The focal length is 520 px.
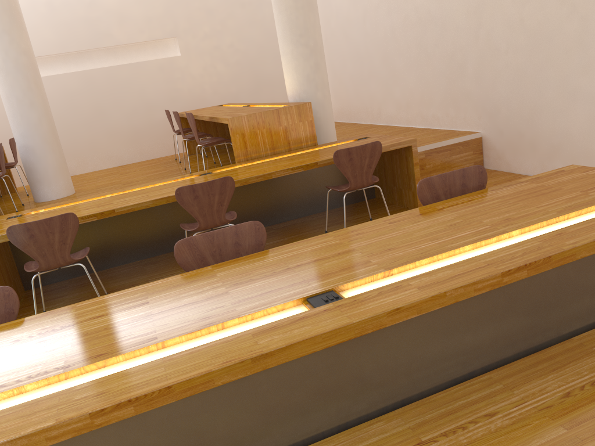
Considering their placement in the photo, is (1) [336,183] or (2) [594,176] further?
(1) [336,183]

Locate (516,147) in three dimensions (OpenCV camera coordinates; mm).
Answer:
(2044, -708, 4813)

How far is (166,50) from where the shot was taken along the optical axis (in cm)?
763

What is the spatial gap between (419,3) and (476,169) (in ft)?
12.6

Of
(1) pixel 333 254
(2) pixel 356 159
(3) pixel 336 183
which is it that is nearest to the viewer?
(1) pixel 333 254

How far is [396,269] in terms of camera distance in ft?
5.49

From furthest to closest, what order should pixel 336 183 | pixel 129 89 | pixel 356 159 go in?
pixel 129 89 → pixel 336 183 → pixel 356 159

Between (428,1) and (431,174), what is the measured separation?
6.28 feet

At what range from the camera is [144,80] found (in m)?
7.41

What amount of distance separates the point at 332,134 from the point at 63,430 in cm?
431

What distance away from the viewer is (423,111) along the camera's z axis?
606 centimetres

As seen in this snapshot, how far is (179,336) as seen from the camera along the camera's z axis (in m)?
1.46

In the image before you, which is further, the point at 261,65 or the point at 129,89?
the point at 261,65

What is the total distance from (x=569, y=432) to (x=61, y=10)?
297 inches

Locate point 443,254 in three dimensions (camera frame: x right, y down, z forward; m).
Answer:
(0.49, 0.11, 1.73)

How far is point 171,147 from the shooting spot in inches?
305

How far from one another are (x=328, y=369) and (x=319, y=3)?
754 centimetres

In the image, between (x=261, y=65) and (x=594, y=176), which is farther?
(x=261, y=65)

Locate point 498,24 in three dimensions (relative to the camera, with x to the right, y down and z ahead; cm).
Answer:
(181, -179, 464)

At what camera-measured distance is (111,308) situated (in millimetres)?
1745

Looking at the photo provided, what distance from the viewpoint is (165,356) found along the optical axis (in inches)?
55.6

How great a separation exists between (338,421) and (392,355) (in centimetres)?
24

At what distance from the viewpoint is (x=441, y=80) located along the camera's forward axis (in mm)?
5597
